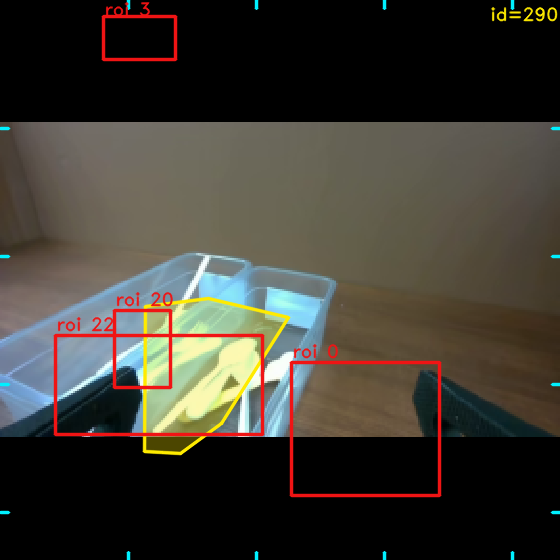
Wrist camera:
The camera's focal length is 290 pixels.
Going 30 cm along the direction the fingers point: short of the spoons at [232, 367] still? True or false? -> false
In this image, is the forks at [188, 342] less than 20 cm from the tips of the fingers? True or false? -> false
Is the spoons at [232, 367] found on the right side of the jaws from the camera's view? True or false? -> false
